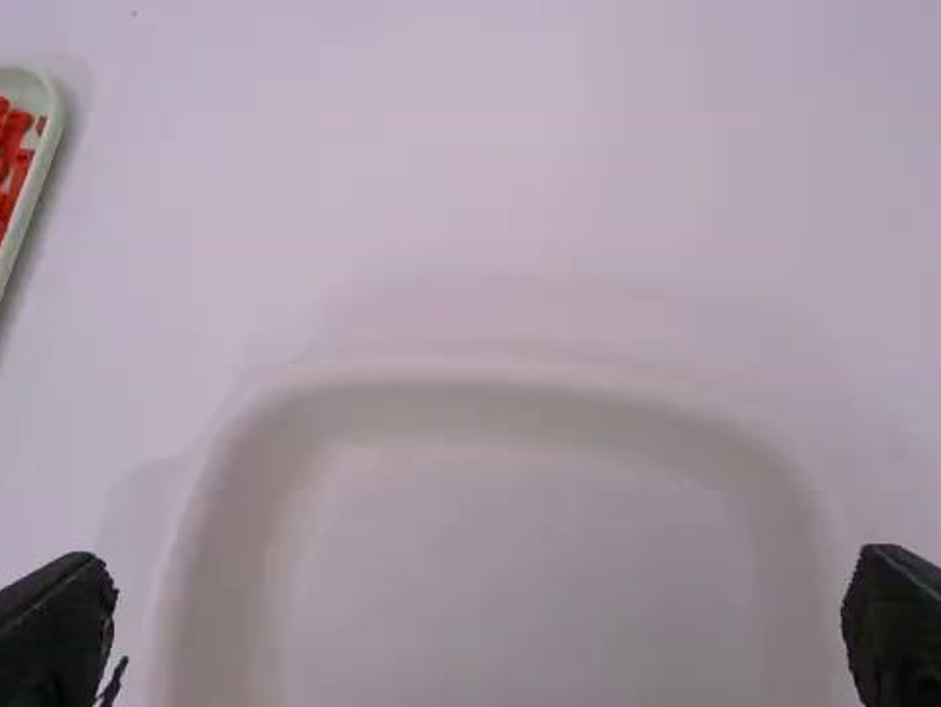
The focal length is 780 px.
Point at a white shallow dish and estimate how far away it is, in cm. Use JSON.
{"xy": [451, 566], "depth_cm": 24.7}
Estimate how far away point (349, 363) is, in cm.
24.0
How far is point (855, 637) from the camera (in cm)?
9.4
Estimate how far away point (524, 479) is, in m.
0.253
